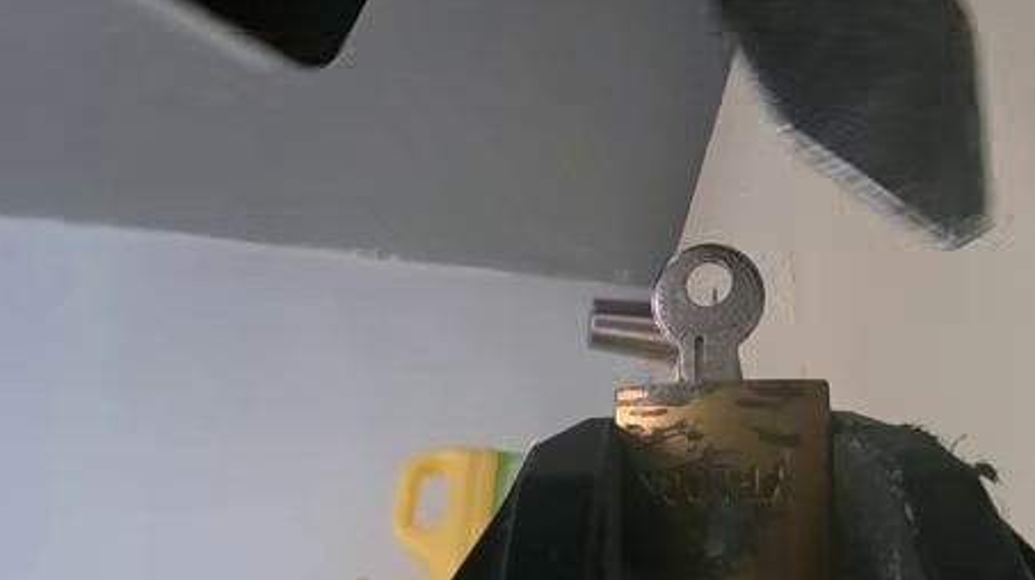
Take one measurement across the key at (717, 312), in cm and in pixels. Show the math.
Physical size ≈ 1.4 cm
Opposite edges: (652, 312), (764, 312)
Apparent size = 764 - 652 = 112 px
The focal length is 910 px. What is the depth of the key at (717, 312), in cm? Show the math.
Distance from the camera = focal length · physical size / apparent size = 910 · 1.4 / 112 = 11.4 cm
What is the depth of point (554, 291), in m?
0.899
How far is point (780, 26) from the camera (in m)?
0.111
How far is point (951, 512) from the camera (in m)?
0.073
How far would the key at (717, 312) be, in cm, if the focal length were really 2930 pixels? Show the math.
Distance from the camera = focal length · physical size / apparent size = 2930 · 1.4 / 112 = 36.6 cm
